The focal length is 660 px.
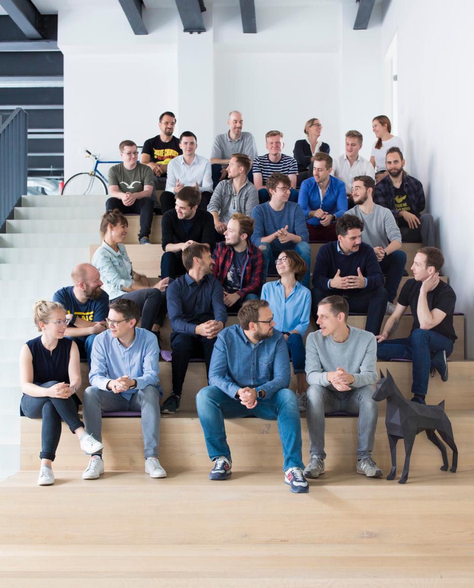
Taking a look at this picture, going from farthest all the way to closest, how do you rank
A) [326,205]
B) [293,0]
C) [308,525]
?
[293,0] > [326,205] > [308,525]

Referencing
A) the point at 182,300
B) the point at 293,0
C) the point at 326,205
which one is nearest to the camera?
the point at 182,300

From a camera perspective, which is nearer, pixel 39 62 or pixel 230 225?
pixel 230 225

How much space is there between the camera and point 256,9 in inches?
307

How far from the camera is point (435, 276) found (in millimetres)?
3547

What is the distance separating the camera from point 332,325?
320cm

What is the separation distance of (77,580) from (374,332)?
212cm

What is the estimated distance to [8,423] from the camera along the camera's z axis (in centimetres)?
358

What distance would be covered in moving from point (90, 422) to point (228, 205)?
2297 millimetres

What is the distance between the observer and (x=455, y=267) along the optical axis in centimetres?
439

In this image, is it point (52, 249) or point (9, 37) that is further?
point (9, 37)

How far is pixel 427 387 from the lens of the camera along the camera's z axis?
11.0 feet

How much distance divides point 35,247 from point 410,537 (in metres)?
3.71

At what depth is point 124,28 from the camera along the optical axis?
7.88m

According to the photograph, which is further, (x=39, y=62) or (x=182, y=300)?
(x=39, y=62)

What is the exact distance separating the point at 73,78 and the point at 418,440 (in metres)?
6.68

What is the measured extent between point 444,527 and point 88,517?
146cm

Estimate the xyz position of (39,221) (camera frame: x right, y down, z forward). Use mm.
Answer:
(-1653, -609, 5543)

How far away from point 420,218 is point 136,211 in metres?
2.18

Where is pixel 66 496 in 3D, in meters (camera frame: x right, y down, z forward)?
(-0.71, 0.84, 2.76)

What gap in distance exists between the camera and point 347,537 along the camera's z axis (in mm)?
2676

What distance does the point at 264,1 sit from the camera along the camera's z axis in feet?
25.2

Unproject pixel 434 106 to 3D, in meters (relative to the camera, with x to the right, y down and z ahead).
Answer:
(1.52, -1.44, 5.10)
